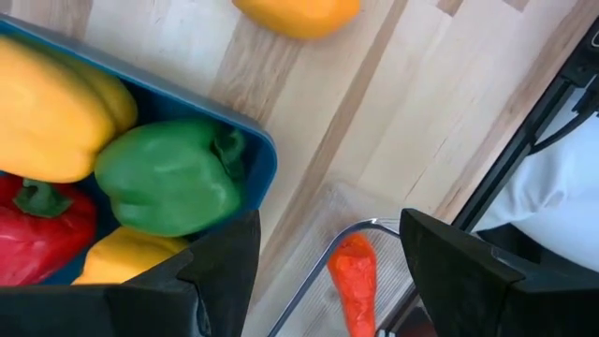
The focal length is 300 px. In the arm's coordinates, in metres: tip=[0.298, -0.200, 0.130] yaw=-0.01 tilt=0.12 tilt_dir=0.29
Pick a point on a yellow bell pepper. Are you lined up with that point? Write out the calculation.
Yellow bell pepper: at (129, 251)
Going straight down, the gripper lands at: (296, 142)
Offset right in the image: about -0.117 m
Offset up in the image: about -0.061 m
Image right, in the arm's axes = (cos(yaw), sin(yaw)) = (cos(-0.01), sin(-0.01)) = (1.000, -0.010)
Image up, in the arm's axes = (-sin(yaw), cos(yaw)) = (0.010, 1.000)
Move = offset right * image right + offset up * image up = -0.117 * (1.000, -0.010) + (-0.061) * (0.010, 1.000) = (-0.118, -0.060) m
Goal = tip + move = (0.298, -0.200) + (-0.118, -0.060) = (0.180, -0.260) m
Distance to move = sqrt((-0.118)^2 + (-0.060)^2) = 0.132 m
Lined up (within 0.02 m)? 0.132 >= 0.02, so no
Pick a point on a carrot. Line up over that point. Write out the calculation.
Carrot: at (352, 261)
Going straight down, the gripper lands at: (296, 142)
Offset right in the image: about 0.042 m
Offset up in the image: about -0.095 m
Image right, in the arm's axes = (cos(yaw), sin(yaw)) = (cos(-0.01), sin(-0.01)) = (1.000, -0.010)
Image up, in the arm's axes = (-sin(yaw), cos(yaw)) = (0.010, 1.000)
Move = offset right * image right + offset up * image up = 0.042 * (1.000, -0.010) + (-0.095) * (0.010, 1.000) = (0.041, -0.095) m
Goal = tip + move = (0.298, -0.200) + (0.041, -0.095) = (0.339, -0.295) m
Distance to move = sqrt(0.041^2 + (-0.095)^2) = 0.103 m
Already lined up (within 0.02 m)? 0.103 >= 0.02, so no
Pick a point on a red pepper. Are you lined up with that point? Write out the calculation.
Red pepper: at (47, 211)
Going straight down, the gripper lands at: (296, 142)
Offset right in the image: about -0.166 m
Offset up in the image: about -0.031 m
Image right, in the arm's axes = (cos(yaw), sin(yaw)) = (cos(-0.01), sin(-0.01)) = (1.000, -0.010)
Image up, in the arm's axes = (-sin(yaw), cos(yaw)) = (0.010, 1.000)
Move = offset right * image right + offset up * image up = -0.166 * (1.000, -0.010) + (-0.031) * (0.010, 1.000) = (-0.166, -0.029) m
Goal = tip + move = (0.298, -0.200) + (-0.166, -0.029) = (0.132, -0.229) m
Distance to move = sqrt((-0.166)^2 + (-0.029)^2) = 0.169 m
Lined up (within 0.02 m)? 0.169 >= 0.02, so no
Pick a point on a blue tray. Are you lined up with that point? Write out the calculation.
Blue tray: at (156, 89)
Going straight down, the gripper lands at: (296, 142)
Offset right in the image: about -0.078 m
Offset up in the image: about 0.044 m
Image right, in the arm's axes = (cos(yaw), sin(yaw)) = (cos(-0.01), sin(-0.01)) = (1.000, -0.010)
Image up, in the arm's axes = (-sin(yaw), cos(yaw)) = (0.010, 1.000)
Move = offset right * image right + offset up * image up = -0.078 * (1.000, -0.010) + 0.044 * (0.010, 1.000) = (-0.078, 0.045) m
Goal = tip + move = (0.298, -0.200) + (-0.078, 0.045) = (0.220, -0.155) m
Distance to move = sqrt((-0.078)^2 + 0.045^2) = 0.090 m
Lined up (within 0.02 m)? 0.090 >= 0.02, so no
